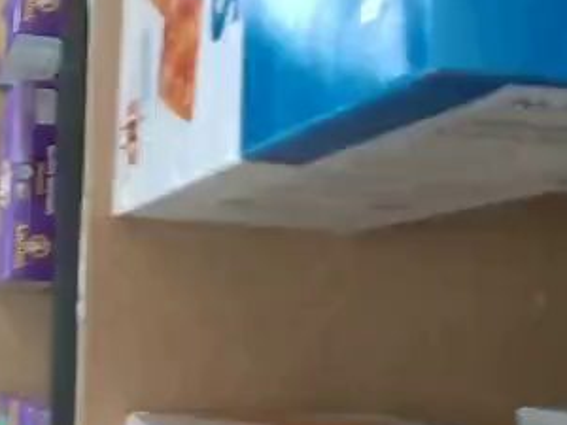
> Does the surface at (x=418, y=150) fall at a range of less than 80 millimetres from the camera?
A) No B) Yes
A
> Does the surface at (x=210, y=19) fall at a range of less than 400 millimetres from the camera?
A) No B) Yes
B
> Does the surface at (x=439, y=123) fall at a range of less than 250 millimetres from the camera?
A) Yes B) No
A
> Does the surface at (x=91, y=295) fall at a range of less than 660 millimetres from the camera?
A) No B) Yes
B
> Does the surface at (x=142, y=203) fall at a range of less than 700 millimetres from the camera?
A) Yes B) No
A
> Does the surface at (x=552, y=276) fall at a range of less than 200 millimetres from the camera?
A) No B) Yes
A
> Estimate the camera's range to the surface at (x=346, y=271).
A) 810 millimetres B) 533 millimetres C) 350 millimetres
C
